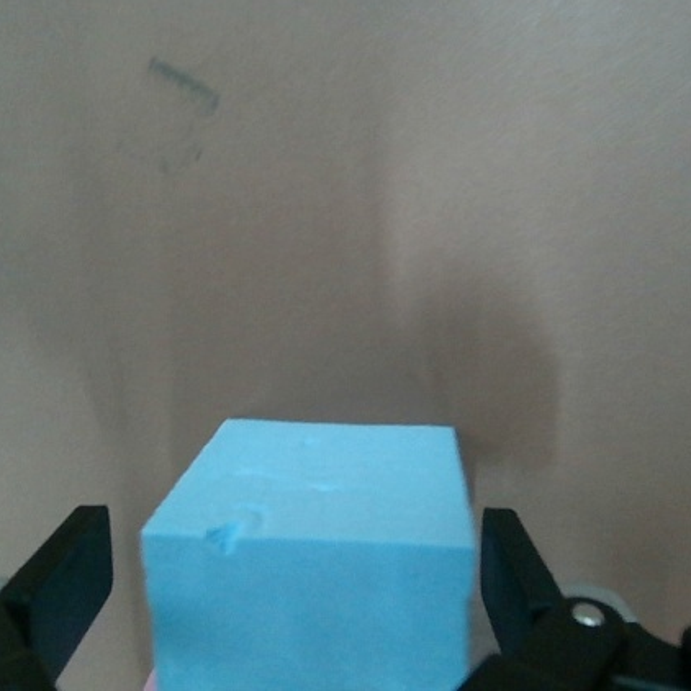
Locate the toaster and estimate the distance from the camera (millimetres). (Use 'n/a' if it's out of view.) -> n/a
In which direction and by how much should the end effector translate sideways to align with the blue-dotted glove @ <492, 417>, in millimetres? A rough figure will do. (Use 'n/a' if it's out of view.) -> n/a
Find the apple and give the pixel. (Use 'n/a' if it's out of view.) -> n/a
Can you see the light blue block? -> Yes
